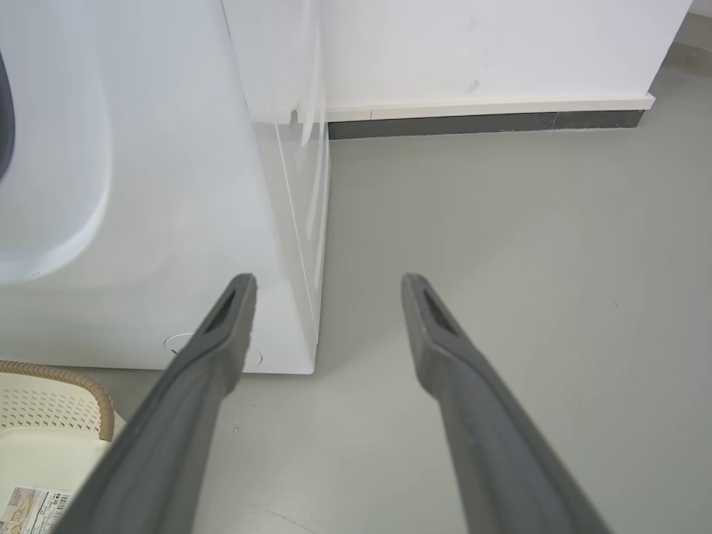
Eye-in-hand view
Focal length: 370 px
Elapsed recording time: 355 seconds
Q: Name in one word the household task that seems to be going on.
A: Laundry
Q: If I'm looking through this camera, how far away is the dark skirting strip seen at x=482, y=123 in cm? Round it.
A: Depth: 84 cm.
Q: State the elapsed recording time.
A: The elapsed recording time is 355 seconds.
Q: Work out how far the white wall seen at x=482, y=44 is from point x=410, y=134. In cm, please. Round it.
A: My estimate is 22 cm.
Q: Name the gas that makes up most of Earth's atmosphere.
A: Nitrogen makes up most of Earth's atmosphere.
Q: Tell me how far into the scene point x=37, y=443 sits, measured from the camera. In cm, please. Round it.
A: Maybe 44 cm.
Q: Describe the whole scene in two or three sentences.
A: Two grey gripper fingers reach out over a plain grey floor. A glossy white appliance stands on the left with a cream basket in front of it. Behind them is a white wall with a dark strip along its base.
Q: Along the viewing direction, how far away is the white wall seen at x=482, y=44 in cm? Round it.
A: Close to 72 cm.
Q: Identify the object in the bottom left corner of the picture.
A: It is a cream basket with a perforated side and a brown rim.
